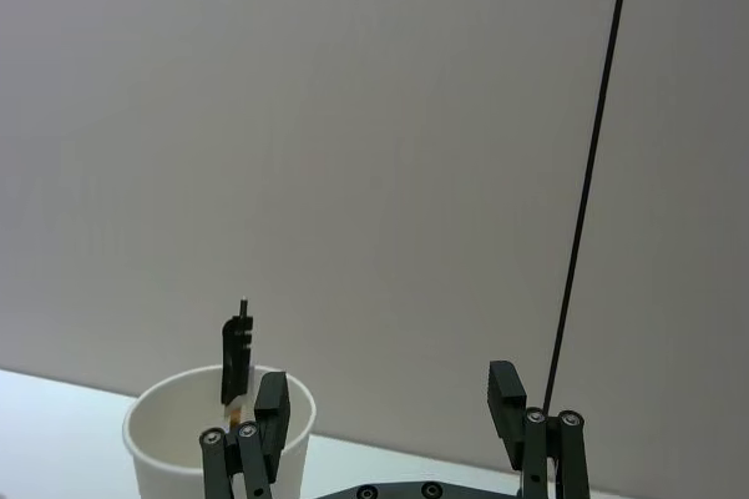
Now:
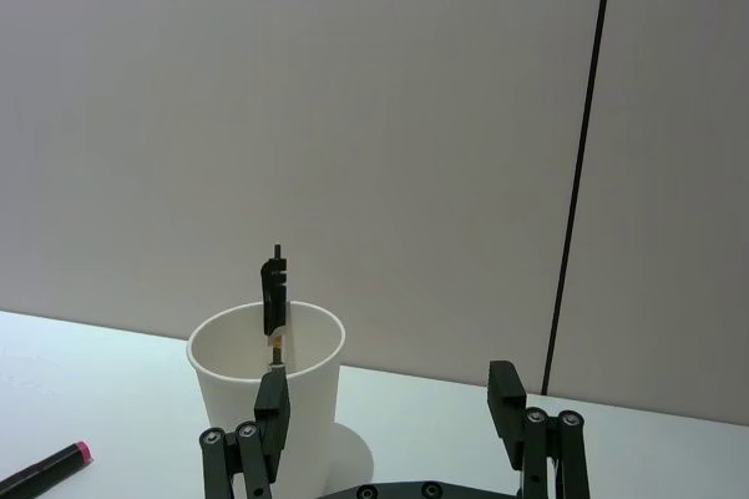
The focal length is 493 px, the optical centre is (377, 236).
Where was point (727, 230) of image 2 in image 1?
[738, 300]
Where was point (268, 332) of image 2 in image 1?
[226, 401]
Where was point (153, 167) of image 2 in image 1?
[111, 207]
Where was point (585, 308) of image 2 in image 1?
[583, 382]
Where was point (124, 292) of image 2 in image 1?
[66, 345]
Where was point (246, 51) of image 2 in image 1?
[222, 86]
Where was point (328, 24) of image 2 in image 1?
[313, 62]
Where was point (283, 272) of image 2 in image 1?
[248, 332]
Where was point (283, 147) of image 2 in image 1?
[257, 191]
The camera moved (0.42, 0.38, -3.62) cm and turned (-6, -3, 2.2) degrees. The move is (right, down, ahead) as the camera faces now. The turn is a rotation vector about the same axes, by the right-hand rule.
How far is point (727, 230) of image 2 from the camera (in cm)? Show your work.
Same point in image 1: (738, 300)
Lens distortion: small
Corrected for the turn = (738, 300) rotated by (6, 3, -2.2) degrees = (778, 235)
Disparity in x = 778 - 727 = 51 px
Pixels from centre = 778 - 377 = 401 px
Depth = (focal length * move right - pixels from centre * move ahead) / disparity = (493 * 0.42 - 401 * (-3.62)) / 51 = (207.06 - (-1451.62)) / 51 = 1658.68 / 51 = 32.5 cm
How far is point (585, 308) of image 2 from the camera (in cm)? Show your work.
Same point in image 1: (583, 382)
Lens distortion: small
Corrected for the turn = (583, 382) rotated by (6, 3, -2.2) degrees = (613, 322)
Disparity in x = 613 - 585 = 28 px
Pixels from centre = 613 - 377 = 236 px
Depth = (focal length * move right - pixels from centre * move ahead) / disparity = (493 * 0.42 - 236 * (-3.62)) / 28 = (207.06 - (-854.32)) / 28 = 1061.38 / 28 = 37.9 cm
